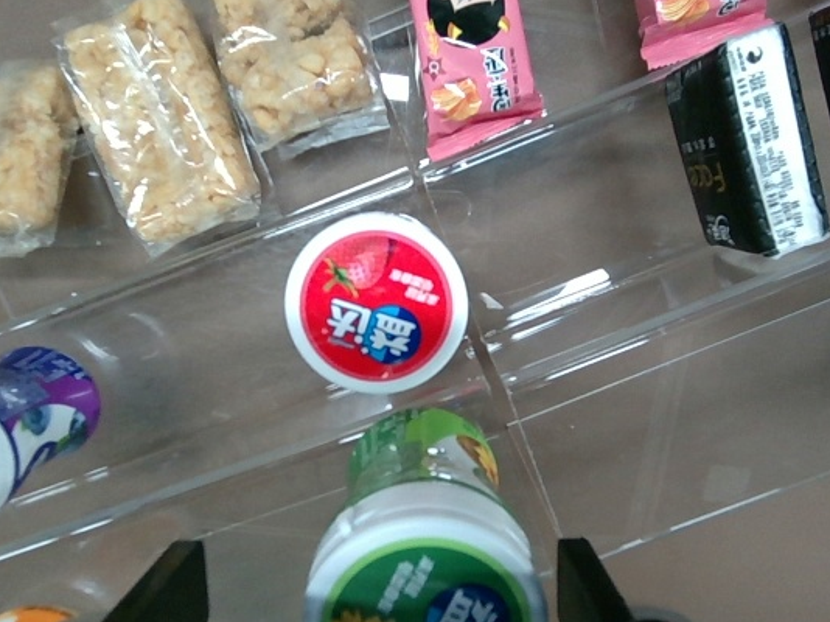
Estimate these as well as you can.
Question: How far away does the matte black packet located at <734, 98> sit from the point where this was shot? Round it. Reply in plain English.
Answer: It's roughly 8 in from the lens.

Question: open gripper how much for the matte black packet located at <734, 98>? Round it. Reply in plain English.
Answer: It measures about 2 in.

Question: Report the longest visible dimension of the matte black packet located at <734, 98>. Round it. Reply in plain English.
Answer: About 3 in, I think.

